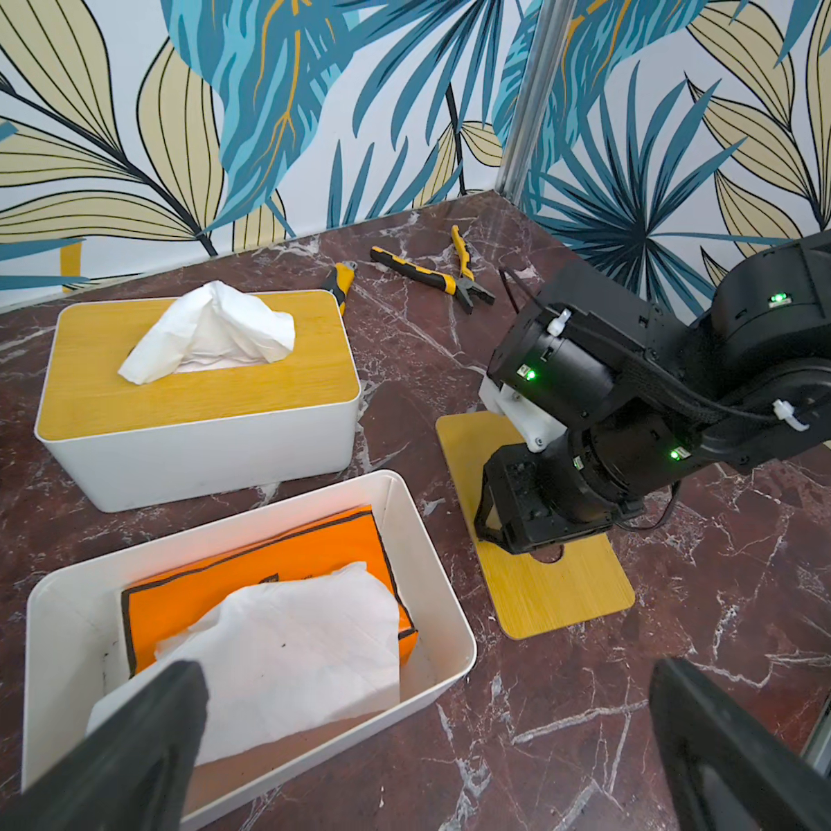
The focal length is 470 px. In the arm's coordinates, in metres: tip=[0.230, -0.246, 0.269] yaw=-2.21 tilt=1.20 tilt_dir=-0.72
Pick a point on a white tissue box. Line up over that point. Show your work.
White tissue box: pixel (74, 615)
Going straight down, the gripper lands at: (342, 796)
Offset right in the picture ~ -0.160 m
Offset up in the picture ~ 0.068 m
Picture right, in the arm's axes = (cos(yaw), sin(yaw)) = (cos(-2.21), sin(-2.21)) = (-0.597, -0.803)
Picture up, in the arm's axes = (-sin(yaw), cos(yaw)) = (0.803, -0.597)
Move = offset right * picture right + offset up * picture up = -0.160 * (-0.597, -0.803) + 0.068 * (0.803, -0.597) = (0.150, 0.088) m
Target = tip + move = (0.230, -0.246) + (0.150, 0.088) = (0.380, -0.158) m
Length of the move = sqrt(0.150**2 + 0.088**2) = 0.174 m
Lined up already (within 0.02 m)? 0.174 >= 0.02, so no
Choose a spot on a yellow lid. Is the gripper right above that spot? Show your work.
Yellow lid: pixel (92, 402)
Going straight down, the gripper lands at: (342, 796)
Offset right in the picture ~ -0.194 m
Offset up in the picture ~ 0.189 m
Picture right, in the arm's axes = (cos(yaw), sin(yaw)) = (cos(-2.21), sin(-2.21)) = (-0.597, -0.803)
Picture up, in the arm's axes = (-sin(yaw), cos(yaw)) = (0.803, -0.597)
Move = offset right * picture right + offset up * picture up = -0.194 * (-0.597, -0.803) + 0.189 * (0.803, -0.597) = (0.268, 0.043) m
Target = tip + move = (0.230, -0.246) + (0.268, 0.043) = (0.498, -0.203) m
Length of the move = sqrt(0.268**2 + 0.043**2) = 0.271 m
Lined up (within 0.02 m)? 0.271 >= 0.02, so no
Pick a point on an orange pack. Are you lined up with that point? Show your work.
Orange pack: pixel (171, 598)
Going straight down, the gripper lands at: (342, 796)
Offset right in the picture ~ -0.110 m
Offset up in the picture ~ 0.078 m
Picture right, in the arm's axes = (cos(yaw), sin(yaw)) = (cos(-2.21), sin(-2.21)) = (-0.597, -0.803)
Picture up, in the arm's axes = (-sin(yaw), cos(yaw)) = (0.803, -0.597)
Move = offset right * picture right + offset up * picture up = -0.110 * (-0.597, -0.803) + 0.078 * (0.803, -0.597) = (0.128, 0.042) m
Target = tip + move = (0.230, -0.246) + (0.128, 0.042) = (0.358, -0.204) m
Length of the move = sqrt(0.128**2 + 0.042**2) = 0.135 m
Lined up (within 0.02 m)? 0.135 >= 0.02, so no
